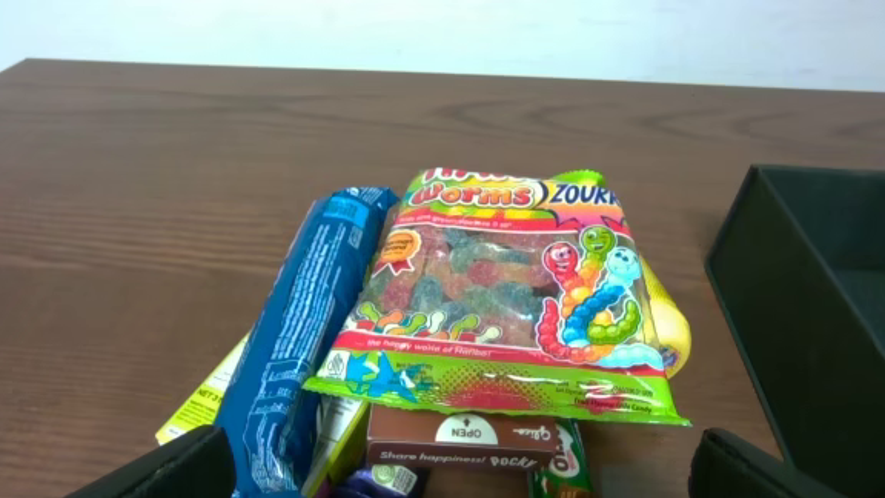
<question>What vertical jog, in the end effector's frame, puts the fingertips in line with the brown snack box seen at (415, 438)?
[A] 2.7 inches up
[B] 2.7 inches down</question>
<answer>B</answer>
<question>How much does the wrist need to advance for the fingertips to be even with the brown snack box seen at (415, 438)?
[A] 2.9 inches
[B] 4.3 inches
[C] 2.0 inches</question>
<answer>A</answer>
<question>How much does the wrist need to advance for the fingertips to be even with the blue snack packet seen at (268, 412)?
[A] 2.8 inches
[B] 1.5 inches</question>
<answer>A</answer>
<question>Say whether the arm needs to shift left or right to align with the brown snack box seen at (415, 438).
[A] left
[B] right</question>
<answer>A</answer>
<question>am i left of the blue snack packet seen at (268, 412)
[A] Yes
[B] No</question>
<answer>B</answer>
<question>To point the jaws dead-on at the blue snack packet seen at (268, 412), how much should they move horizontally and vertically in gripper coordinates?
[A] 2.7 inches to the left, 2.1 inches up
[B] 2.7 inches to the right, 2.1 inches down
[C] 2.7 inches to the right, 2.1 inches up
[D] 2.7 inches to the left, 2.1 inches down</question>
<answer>D</answer>
